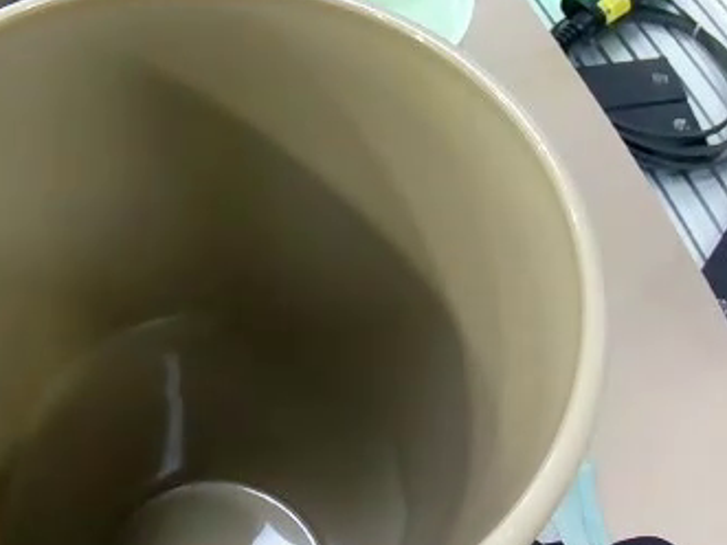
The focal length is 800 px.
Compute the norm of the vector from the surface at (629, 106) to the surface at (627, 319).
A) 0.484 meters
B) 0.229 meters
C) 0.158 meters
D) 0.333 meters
D)
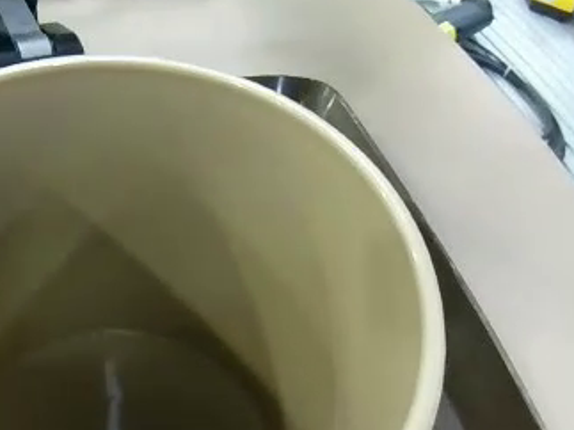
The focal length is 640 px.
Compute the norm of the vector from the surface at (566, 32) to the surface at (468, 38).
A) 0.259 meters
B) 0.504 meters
A)
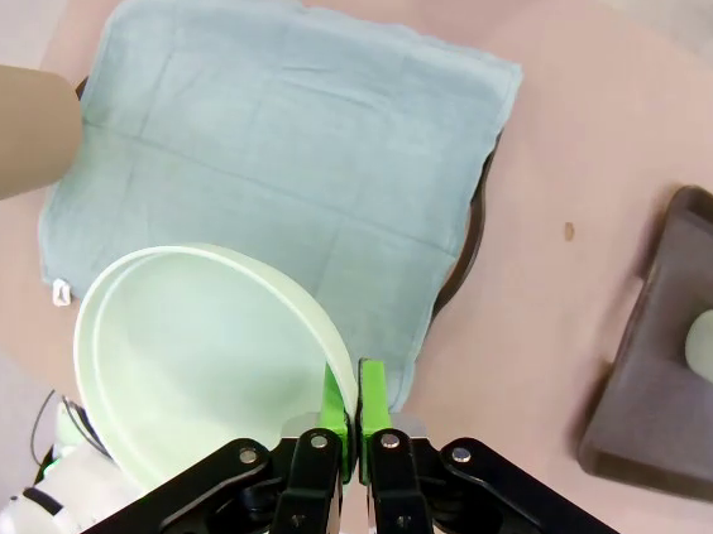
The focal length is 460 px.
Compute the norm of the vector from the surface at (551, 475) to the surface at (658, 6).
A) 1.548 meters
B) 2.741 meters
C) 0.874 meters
A)
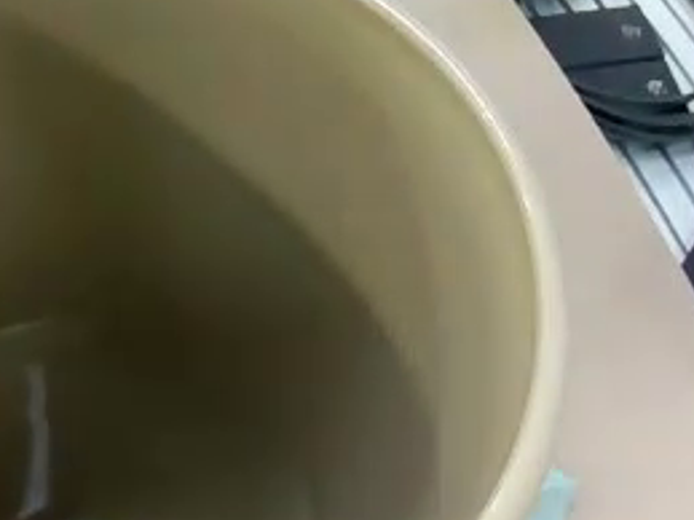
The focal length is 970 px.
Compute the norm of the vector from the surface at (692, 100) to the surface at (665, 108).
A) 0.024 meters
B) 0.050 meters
A)
